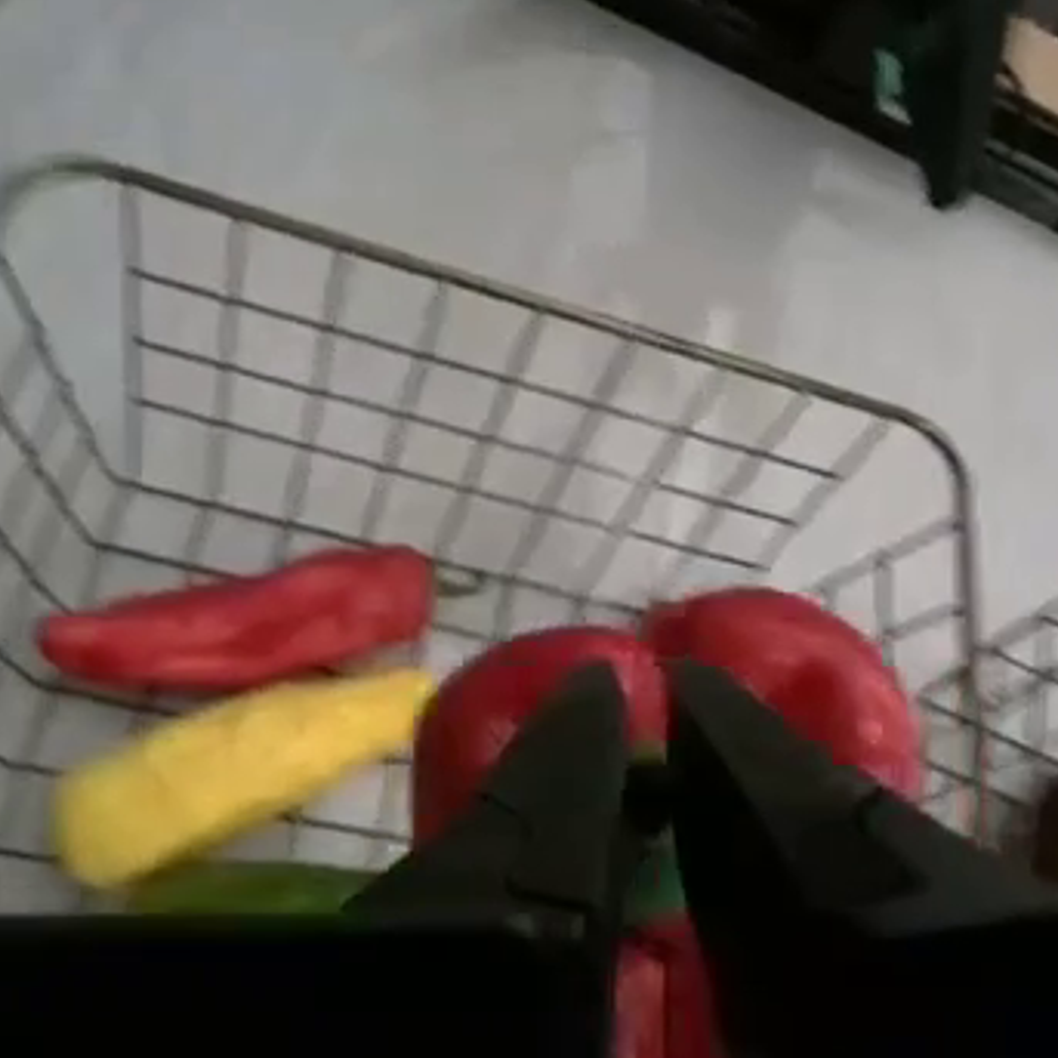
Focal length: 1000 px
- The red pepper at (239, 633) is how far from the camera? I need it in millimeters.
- 316 millimeters.
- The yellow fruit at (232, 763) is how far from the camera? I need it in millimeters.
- 298 millimeters.
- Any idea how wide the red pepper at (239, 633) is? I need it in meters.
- 0.034 meters.
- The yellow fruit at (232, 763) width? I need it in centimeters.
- 3.7 centimeters.
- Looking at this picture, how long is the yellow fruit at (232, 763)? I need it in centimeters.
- 11.9 centimeters.
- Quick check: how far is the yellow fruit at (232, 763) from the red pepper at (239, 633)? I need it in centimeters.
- 4.1 centimeters.
